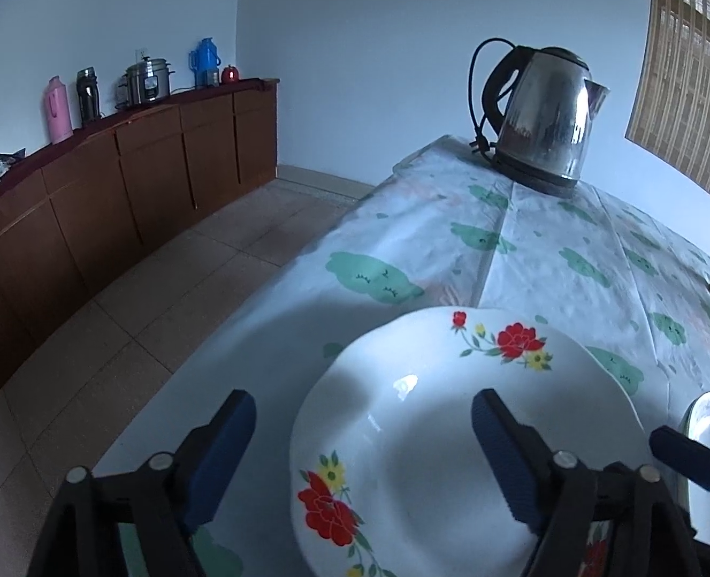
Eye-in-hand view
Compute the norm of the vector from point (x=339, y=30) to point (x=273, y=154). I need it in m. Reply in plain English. Between point (x=339, y=30) and point (x=273, y=154), the distance is 1.020m.
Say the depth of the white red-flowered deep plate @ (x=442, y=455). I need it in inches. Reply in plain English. The distance from the camera to the white red-flowered deep plate @ (x=442, y=455) is 5.3in.
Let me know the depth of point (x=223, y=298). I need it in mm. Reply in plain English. Relative to the camera, point (x=223, y=298) sits at a depth of 1342mm.
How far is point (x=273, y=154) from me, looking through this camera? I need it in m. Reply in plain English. The distance from the camera to point (x=273, y=154) is 2.206m.
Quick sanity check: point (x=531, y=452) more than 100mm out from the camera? No.
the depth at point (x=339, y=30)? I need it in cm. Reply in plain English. The camera sees point (x=339, y=30) at a depth of 151.7cm.
